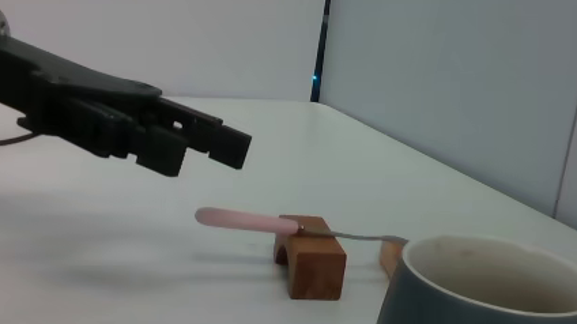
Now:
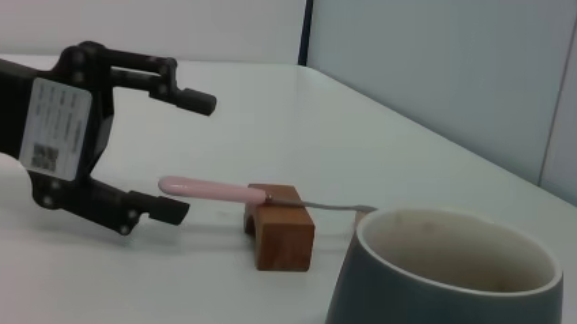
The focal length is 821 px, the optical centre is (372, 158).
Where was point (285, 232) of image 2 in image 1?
[318, 261]
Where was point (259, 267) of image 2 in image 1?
[292, 296]
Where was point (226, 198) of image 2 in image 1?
[261, 228]
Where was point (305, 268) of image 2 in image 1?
[336, 297]
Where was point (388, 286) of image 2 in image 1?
[437, 308]
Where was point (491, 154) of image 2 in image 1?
[506, 187]
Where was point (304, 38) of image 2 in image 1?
[316, 76]
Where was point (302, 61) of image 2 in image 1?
[315, 98]
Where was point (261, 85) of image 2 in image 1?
[277, 120]
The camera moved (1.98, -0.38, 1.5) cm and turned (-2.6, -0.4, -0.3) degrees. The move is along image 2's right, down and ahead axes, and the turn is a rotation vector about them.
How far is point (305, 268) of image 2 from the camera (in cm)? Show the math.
Same point in image 1: (336, 297)
Lens distortion: small
With the camera's turn undone = (336, 297) rotated by (2.6, 0.4, 0.3) degrees = (341, 259)
Disparity in x = 341 - 305 = 36 px
Pixels from centre = 341 - 372 = -31 px
Depth = (focal length · move right - pixels from centre · move ahead) / disparity = (821 · 1.98 - (-31) · 1.5) / 36 = (1625.58 - (-46.5)) / 36 = 1672.08 / 36 = 46.4 cm
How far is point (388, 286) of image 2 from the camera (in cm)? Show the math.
Same point in image 1: (437, 308)
Lens distortion: small
With the camera's turn undone = (437, 308) rotated by (2.6, 0.4, 0.3) degrees = (442, 270)
Disparity in x = 442 - 388 = 54 px
Pixels from centre = 442 - 372 = 70 px
Depth = (focal length · move right - pixels from centre · move ahead) / disparity = (821 · 1.98 - 70 · 1.5) / 54 = (1625.58 - 105) / 54 = 1520.58 / 54 = 28.2 cm
